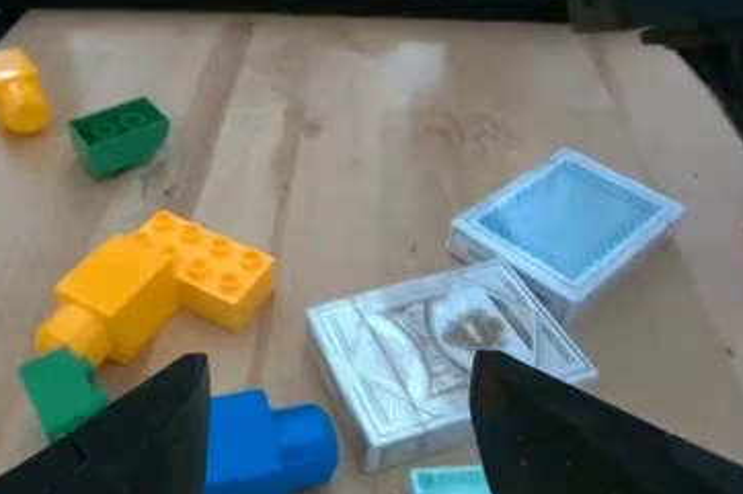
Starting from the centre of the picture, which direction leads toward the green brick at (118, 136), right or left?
Left
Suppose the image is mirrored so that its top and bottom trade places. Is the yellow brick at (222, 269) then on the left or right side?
Left
